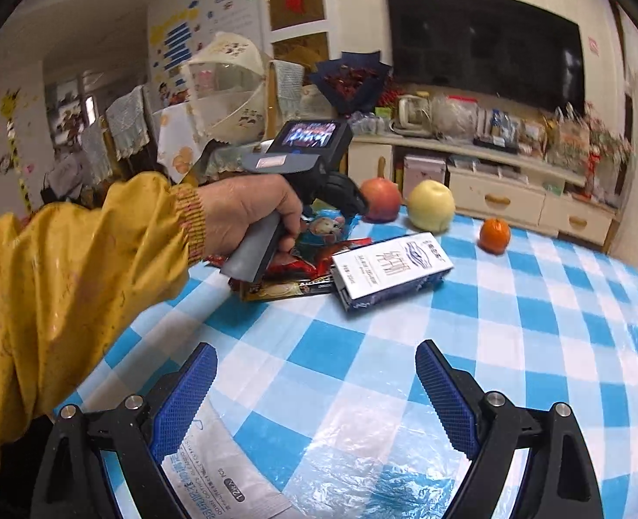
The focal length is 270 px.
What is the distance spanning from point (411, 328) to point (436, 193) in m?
0.22

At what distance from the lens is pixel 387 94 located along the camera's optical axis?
128.2 centimetres

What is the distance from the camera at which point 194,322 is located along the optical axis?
271 mm

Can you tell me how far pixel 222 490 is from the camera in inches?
4.66

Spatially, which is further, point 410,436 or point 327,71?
point 327,71

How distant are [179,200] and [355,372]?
0.19 m

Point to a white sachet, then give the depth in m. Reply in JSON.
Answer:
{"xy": [225, 489], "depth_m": 0.119}

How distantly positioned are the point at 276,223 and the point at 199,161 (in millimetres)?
1437

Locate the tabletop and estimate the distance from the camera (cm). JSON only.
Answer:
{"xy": [534, 332], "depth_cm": 21.2}

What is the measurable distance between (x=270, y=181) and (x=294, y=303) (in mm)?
136

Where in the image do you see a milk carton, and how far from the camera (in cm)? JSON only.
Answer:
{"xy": [391, 267], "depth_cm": 26.6}

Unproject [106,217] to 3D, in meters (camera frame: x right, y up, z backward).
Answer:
(-0.124, 0.026, -0.119)

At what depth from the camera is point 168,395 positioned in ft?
0.23

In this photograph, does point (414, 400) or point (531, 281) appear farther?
point (531, 281)

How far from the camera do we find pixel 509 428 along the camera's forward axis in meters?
0.05

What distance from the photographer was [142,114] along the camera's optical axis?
3.194ft

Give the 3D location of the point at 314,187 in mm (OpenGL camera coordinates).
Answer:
(-4, 66, -238)

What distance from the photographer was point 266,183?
0.21m

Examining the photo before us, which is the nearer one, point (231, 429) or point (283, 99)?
point (231, 429)

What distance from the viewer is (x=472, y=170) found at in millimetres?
1150
